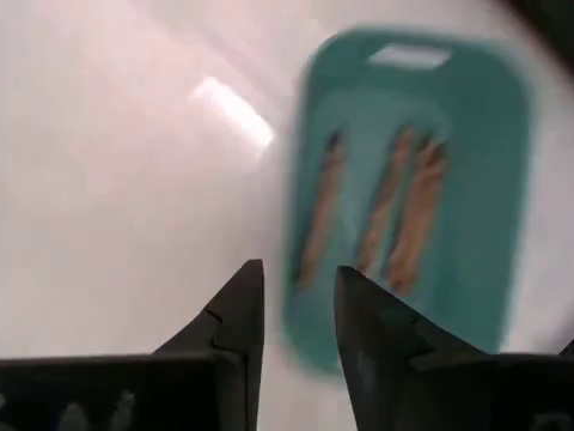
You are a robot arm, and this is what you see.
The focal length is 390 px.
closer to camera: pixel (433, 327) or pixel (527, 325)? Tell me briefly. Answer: Of pixel (433, 327) and pixel (527, 325), the lower depth value goes to pixel (433, 327).
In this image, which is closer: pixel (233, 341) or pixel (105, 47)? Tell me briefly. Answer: Comparing pixel (233, 341) and pixel (105, 47), the smaller distance from the camera belongs to pixel (233, 341).
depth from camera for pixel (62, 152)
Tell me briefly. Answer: The camera is separated from pixel (62, 152) by 0.223 meters.
